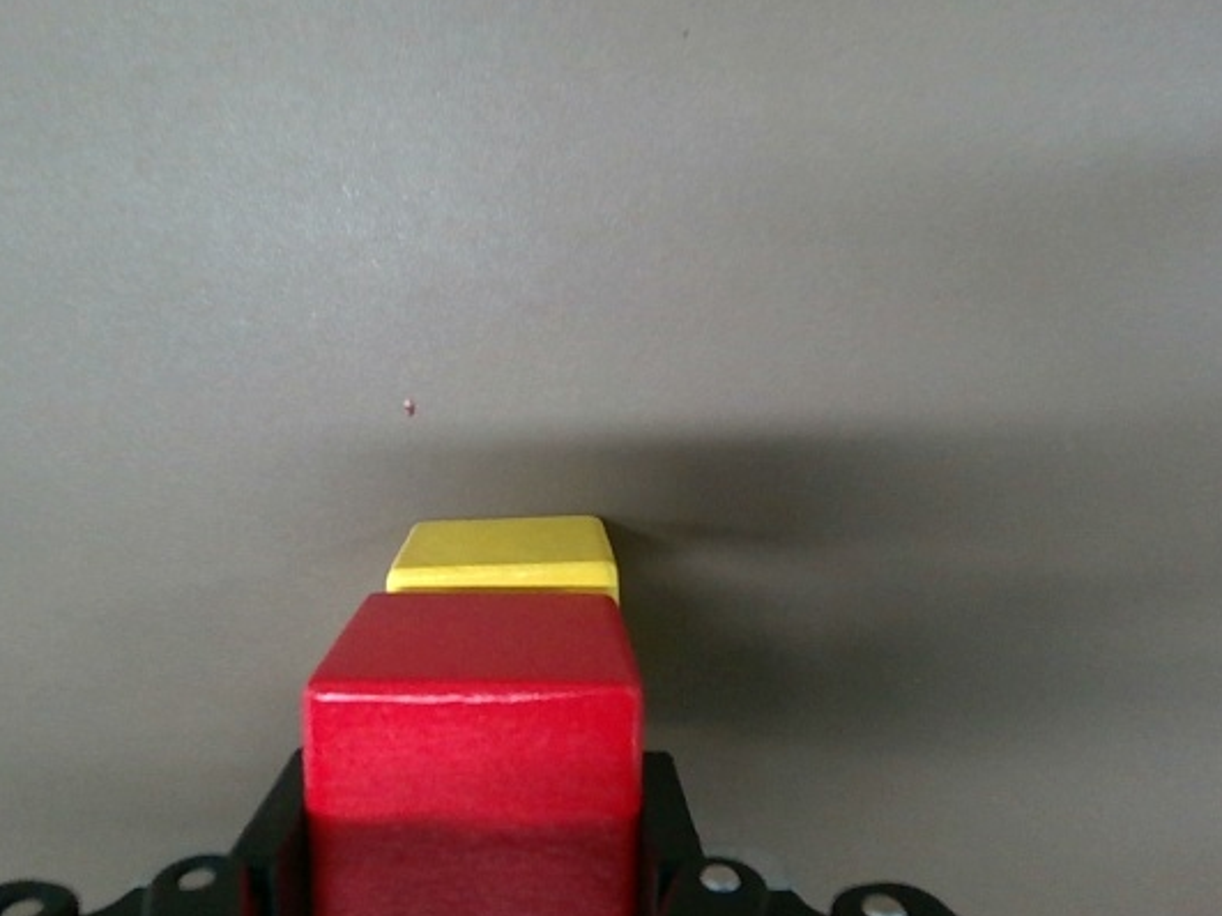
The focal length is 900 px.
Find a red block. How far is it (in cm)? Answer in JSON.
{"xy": [470, 716], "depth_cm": 13.6}
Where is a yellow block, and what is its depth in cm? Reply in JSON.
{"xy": [525, 553], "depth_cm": 20.3}
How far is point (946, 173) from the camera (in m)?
0.223
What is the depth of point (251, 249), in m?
0.224
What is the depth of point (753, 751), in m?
0.247
